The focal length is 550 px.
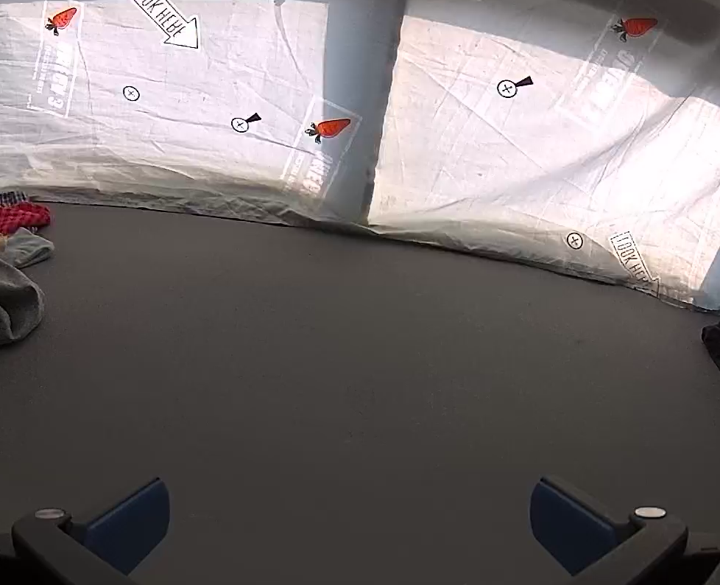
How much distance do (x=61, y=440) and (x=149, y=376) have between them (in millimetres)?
124

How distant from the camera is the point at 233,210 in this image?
2.886 feet

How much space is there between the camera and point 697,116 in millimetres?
717

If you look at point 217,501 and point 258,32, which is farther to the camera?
point 258,32

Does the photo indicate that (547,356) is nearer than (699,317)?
Yes

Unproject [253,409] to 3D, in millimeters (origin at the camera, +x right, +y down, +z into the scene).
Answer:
(-109, 119, 548)

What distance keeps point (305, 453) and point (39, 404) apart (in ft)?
0.948

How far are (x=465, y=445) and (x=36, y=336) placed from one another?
0.516 metres

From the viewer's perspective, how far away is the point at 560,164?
804 millimetres

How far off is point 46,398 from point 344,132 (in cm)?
55.5

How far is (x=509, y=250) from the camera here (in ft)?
2.928

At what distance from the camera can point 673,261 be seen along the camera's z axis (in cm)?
88.1

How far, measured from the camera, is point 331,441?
0.528 meters

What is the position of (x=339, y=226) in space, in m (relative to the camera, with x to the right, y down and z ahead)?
(-0.032, -0.105, 0.875)

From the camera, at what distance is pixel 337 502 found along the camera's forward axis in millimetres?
468

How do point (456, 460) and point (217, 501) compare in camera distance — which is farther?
point (456, 460)

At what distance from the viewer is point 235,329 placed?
0.648 metres

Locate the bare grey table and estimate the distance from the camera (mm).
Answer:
[350,373], 614 mm
